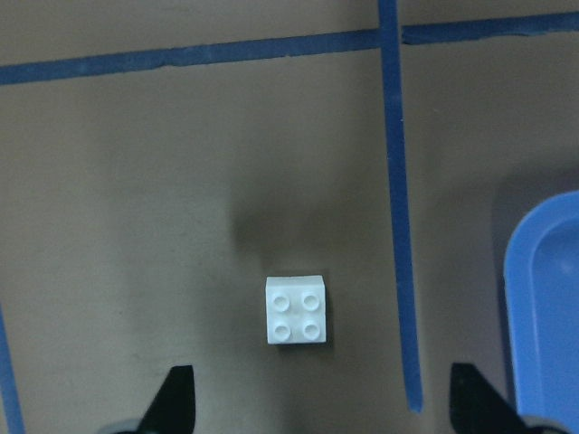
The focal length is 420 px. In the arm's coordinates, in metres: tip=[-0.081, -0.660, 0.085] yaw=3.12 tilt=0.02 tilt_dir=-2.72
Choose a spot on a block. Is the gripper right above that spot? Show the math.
Block: at (297, 309)
Spot straight below the gripper: (313, 312)
Error right in the image ≈ -0.008 m
Error up in the image ≈ 0.002 m
Image right, in the arm's axes = (cos(yaw), sin(yaw)) = (cos(3.12), sin(3.12)) = (-1.000, 0.022)
Image up, in the arm's axes = (-sin(yaw), cos(yaw)) = (-0.022, -1.000)
Move = error right × image right + error up × image up = -0.008 × (-1.000, 0.022) + 0.002 × (-0.022, -1.000) = (0.008, -0.002) m
Goal = tip + move = (-0.081, -0.660) + (0.008, -0.002) = (-0.073, -0.662) m
Length of the move = √(0.008² + (-0.002)²) = 0.008 m
Lined up (within 0.02 m)? 0.008 < 0.02, so yes
